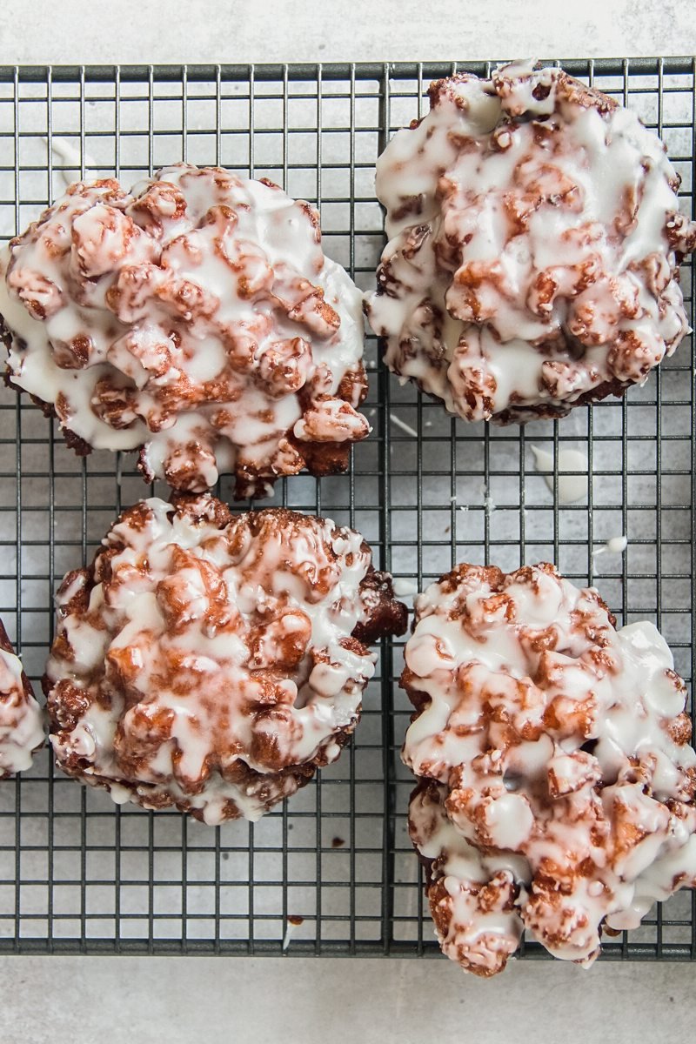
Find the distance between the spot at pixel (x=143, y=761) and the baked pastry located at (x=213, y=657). 36 millimetres
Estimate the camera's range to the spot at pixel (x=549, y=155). 467 millimetres
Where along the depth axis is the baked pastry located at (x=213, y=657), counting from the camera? 466 millimetres
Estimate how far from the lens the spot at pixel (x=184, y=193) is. 476 millimetres
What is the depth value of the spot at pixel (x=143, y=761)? 468 millimetres
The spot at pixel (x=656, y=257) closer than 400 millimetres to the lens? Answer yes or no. no
